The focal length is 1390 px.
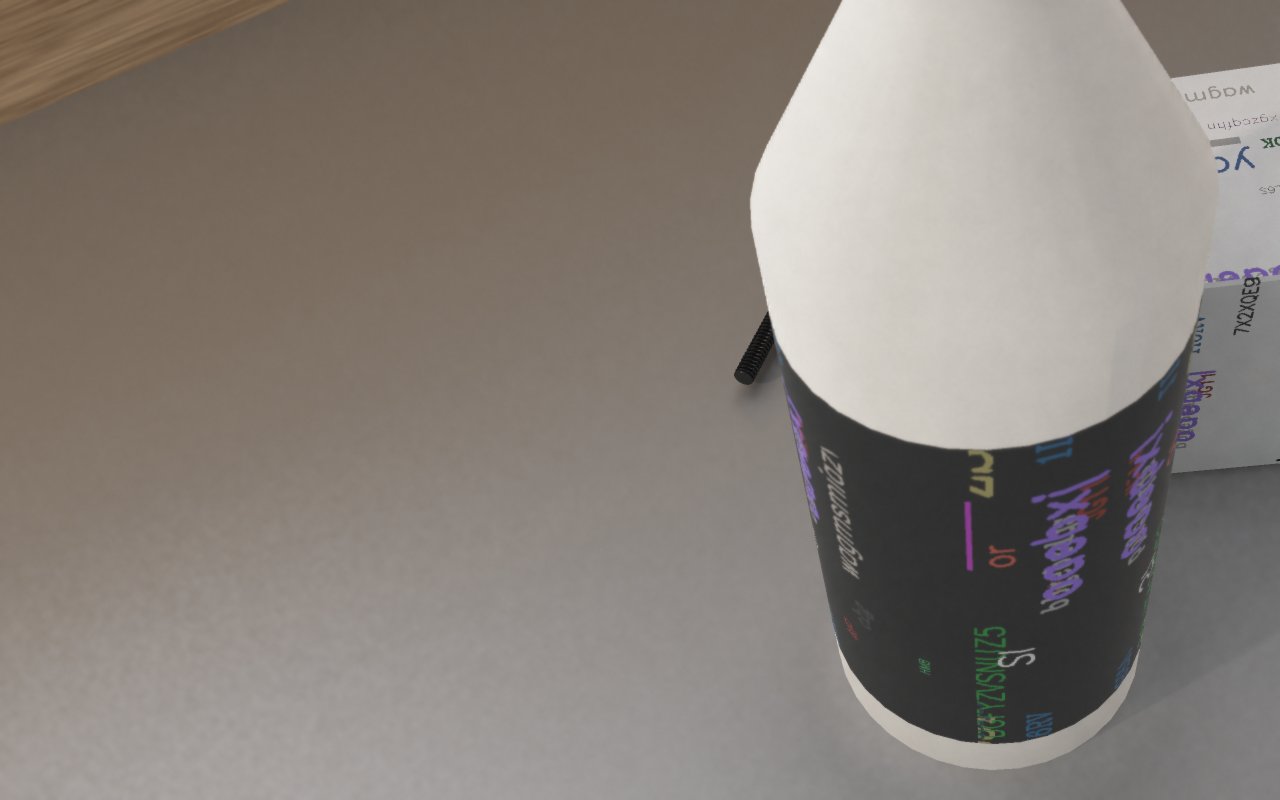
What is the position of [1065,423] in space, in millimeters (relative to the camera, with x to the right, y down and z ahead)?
(63, 3, 206)

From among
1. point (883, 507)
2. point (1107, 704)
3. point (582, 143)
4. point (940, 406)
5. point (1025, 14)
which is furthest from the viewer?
point (582, 143)

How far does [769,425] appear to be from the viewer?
379mm

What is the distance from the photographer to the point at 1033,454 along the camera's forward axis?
211 mm

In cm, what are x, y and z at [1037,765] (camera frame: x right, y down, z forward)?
(8.8, 8.1, 31.0)

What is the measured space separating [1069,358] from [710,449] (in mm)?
190

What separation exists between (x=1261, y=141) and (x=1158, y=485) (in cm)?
10.9

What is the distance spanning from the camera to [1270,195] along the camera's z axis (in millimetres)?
299

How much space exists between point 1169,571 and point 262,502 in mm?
244

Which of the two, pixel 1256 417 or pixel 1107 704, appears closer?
pixel 1107 704

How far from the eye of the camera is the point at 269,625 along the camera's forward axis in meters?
0.374

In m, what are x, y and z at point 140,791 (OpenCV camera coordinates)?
(-0.126, 0.099, 0.353)

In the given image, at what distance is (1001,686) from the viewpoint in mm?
277

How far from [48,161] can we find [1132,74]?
439 mm

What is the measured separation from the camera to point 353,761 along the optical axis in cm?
34.5

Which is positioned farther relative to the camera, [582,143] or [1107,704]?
[582,143]

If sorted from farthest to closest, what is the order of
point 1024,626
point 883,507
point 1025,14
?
point 1024,626 → point 883,507 → point 1025,14

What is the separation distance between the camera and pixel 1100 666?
0.926ft

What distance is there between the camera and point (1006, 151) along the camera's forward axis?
180 millimetres

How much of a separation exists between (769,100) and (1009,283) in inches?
11.02

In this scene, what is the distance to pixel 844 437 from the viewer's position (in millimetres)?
225
